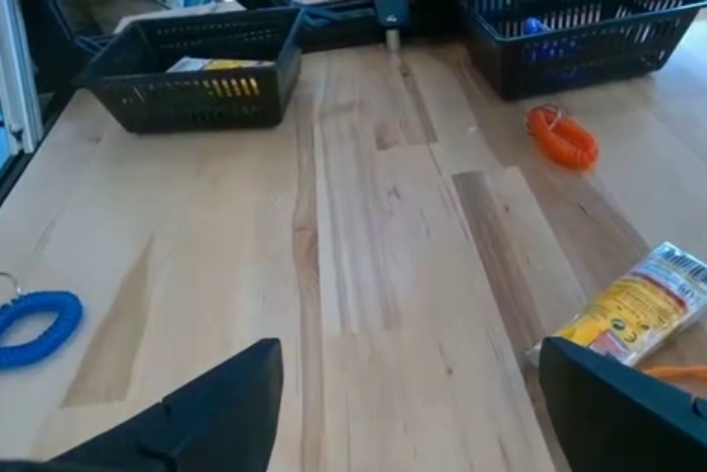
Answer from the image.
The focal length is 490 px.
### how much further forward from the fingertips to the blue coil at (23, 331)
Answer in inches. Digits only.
5.4

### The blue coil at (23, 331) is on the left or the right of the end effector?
left

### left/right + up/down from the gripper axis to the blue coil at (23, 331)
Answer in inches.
7.9 to the left, 2.6 down

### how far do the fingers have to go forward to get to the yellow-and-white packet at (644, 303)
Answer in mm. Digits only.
95

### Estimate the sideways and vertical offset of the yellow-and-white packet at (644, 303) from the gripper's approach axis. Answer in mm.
105 to the right, 31 down

